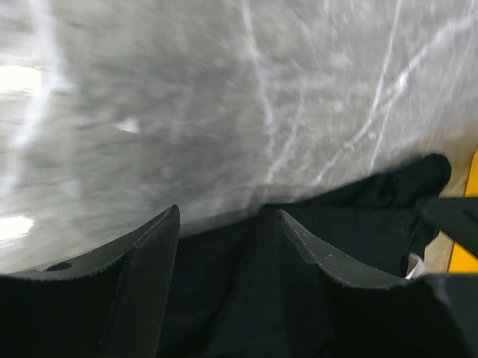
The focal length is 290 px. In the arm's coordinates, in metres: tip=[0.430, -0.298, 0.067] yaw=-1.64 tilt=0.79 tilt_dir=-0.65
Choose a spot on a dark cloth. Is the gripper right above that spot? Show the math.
Dark cloth: at (225, 312)
Where the gripper would land: (191, 191)
Error right in the picture ~ 0.017 m
Error up in the picture ~ -0.092 m
Picture right, in the arm's axes = (cos(yaw), sin(yaw)) = (cos(-1.64), sin(-1.64)) = (-0.069, -0.998)
Picture up, in the arm's axes = (-sin(yaw), cos(yaw)) = (0.998, -0.069)
Move = error right * picture right + error up * picture up = 0.017 * (-0.069, -0.998) + (-0.092) * (0.998, -0.069) = (-0.093, -0.011) m
Target = tip + move = (0.430, -0.298) + (-0.093, -0.011) = (0.337, -0.309) m
Distance to move = sqrt((-0.093)**2 + (-0.011)**2) = 0.094 m
Lined up (within 0.02 m)? 0.094 >= 0.02, so no
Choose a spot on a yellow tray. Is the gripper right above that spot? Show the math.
Yellow tray: at (464, 261)
Where the gripper would land: (191, 191)
Error right in the picture ~ 0.357 m
Error up in the picture ~ -0.136 m
Picture right, in the arm's axes = (cos(yaw), sin(yaw)) = (cos(-1.64), sin(-1.64)) = (-0.069, -0.998)
Picture up, in the arm's axes = (-sin(yaw), cos(yaw)) = (0.998, -0.069)
Move = error right * picture right + error up * picture up = 0.357 * (-0.069, -0.998) + (-0.136) * (0.998, -0.069) = (-0.160, -0.347) m
Target = tip + move = (0.430, -0.298) + (-0.160, -0.347) = (0.270, -0.645) m
Distance to move = sqrt((-0.160)**2 + (-0.347)**2) = 0.382 m
Lined up (within 0.02 m)? 0.382 >= 0.02, so no
